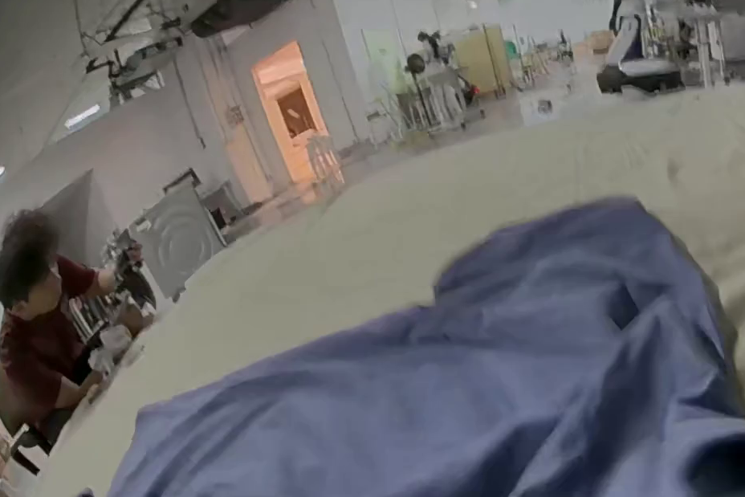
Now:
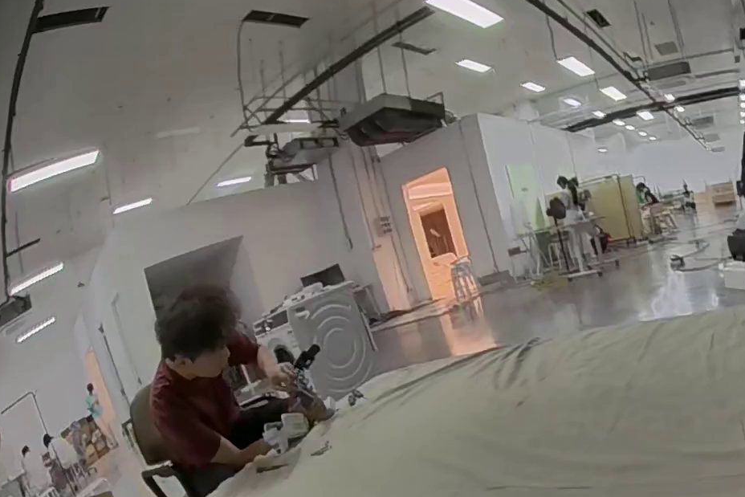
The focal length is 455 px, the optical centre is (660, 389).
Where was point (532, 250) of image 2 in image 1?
[393, 112]
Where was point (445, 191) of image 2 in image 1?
[298, 68]
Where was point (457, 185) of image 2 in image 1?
[310, 58]
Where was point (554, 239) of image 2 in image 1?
[415, 97]
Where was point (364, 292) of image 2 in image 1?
[222, 191]
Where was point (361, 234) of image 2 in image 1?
[213, 130]
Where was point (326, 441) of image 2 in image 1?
[141, 346]
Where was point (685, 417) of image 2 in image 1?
[462, 217]
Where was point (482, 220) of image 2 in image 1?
[338, 89]
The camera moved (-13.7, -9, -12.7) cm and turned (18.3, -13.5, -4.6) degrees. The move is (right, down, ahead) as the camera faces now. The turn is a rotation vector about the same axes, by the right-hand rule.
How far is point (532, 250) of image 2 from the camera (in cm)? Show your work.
Same point in image 1: (393, 112)
Lens distortion: too large to triangulate
Depth by eye ≈ 671.4 cm
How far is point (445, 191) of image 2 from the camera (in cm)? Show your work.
Same point in image 1: (298, 68)
Lens distortion: too large to triangulate
Depth by eye ≈ 678.3 cm
